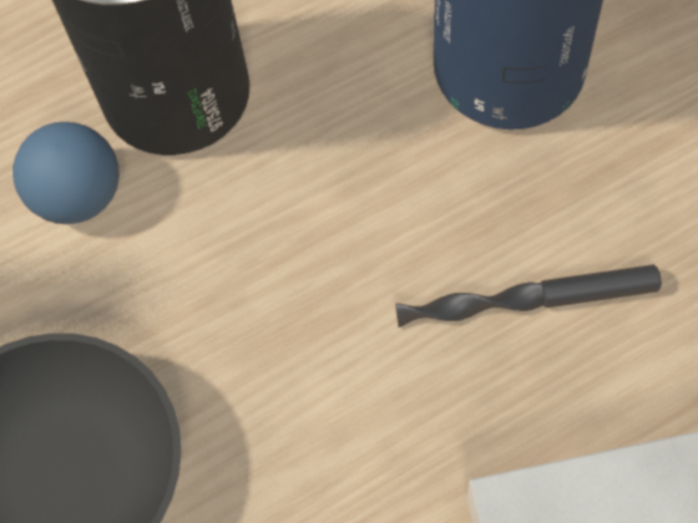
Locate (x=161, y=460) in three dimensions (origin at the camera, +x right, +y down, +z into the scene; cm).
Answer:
(-7.1, 7.6, 48.6)

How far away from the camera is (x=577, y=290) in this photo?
509mm

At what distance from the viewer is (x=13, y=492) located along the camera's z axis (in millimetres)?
495

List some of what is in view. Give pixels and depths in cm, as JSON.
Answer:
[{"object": "can", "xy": [150, 30], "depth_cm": 46.4}, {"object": "ball", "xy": [65, 172], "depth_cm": 50.9}, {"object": "bowl", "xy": [46, 452], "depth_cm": 50.1}]

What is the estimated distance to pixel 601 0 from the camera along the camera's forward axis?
489 millimetres

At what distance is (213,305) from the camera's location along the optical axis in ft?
1.73

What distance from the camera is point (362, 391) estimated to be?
1.668 feet

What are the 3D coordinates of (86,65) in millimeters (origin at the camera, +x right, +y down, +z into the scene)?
(-103, -77, 502)

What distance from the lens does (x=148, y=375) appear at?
0.49 m

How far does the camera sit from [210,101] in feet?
1.72

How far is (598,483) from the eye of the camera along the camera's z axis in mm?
456
